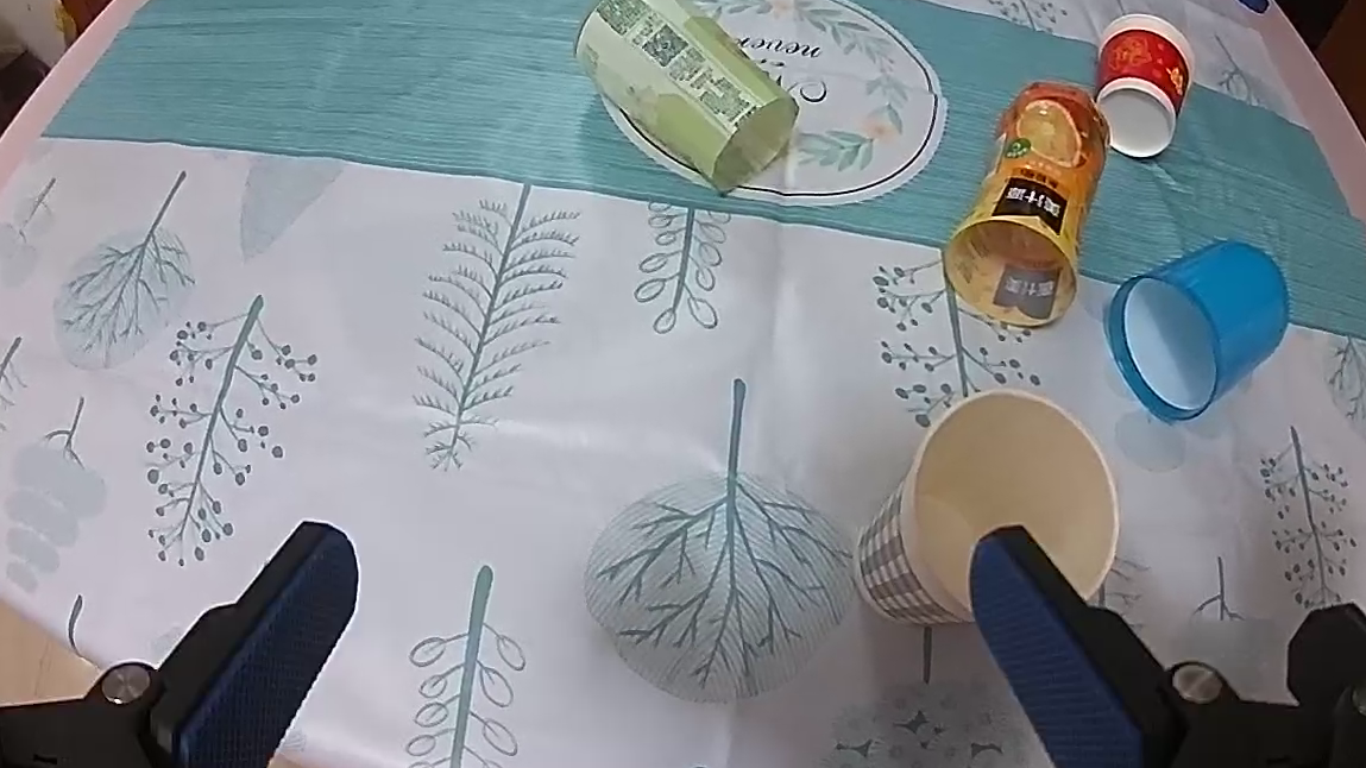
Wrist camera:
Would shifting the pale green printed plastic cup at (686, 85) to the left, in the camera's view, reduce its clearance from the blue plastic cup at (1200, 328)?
no

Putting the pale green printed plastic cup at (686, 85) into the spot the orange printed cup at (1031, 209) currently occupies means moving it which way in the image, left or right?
right

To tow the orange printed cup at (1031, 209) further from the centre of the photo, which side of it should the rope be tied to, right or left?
right

